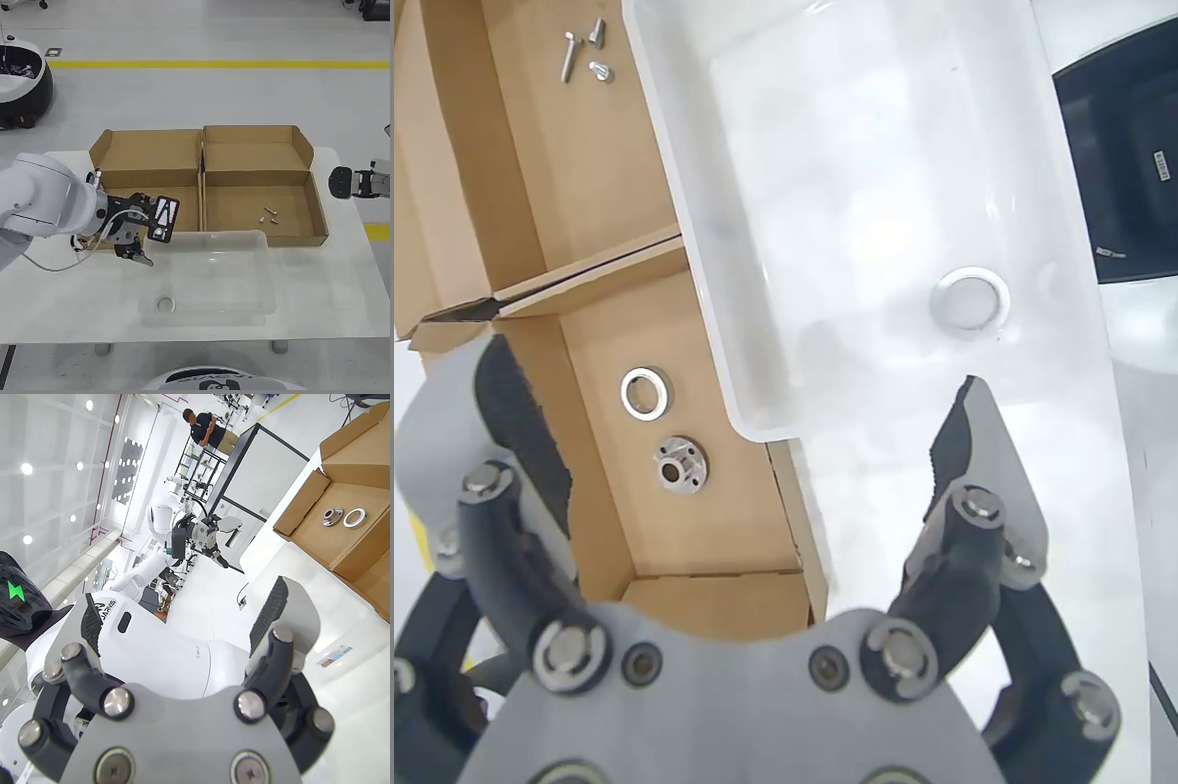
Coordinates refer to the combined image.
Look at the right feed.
### Looking at the picture, what's the actual width of the flanged hub @ x=679, y=459 (cm)? Number only.
4.9

